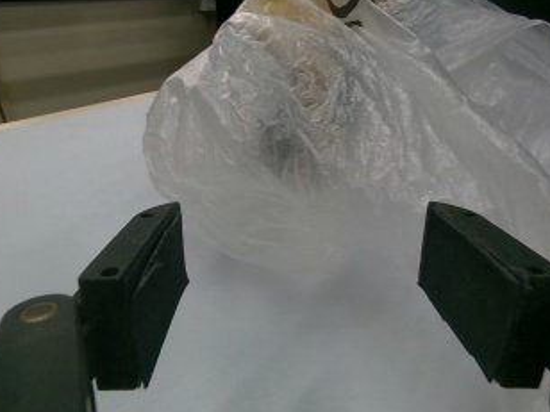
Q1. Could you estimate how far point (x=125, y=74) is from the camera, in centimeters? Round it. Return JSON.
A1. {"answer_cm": 163}

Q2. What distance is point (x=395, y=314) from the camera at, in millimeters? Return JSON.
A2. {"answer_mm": 224}

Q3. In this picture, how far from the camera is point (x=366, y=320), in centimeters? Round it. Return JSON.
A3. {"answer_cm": 22}

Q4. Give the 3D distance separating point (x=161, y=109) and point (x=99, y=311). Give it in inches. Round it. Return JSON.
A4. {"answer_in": 5}

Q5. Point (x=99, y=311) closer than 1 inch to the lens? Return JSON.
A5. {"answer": false}

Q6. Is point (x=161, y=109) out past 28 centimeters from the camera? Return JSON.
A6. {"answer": false}

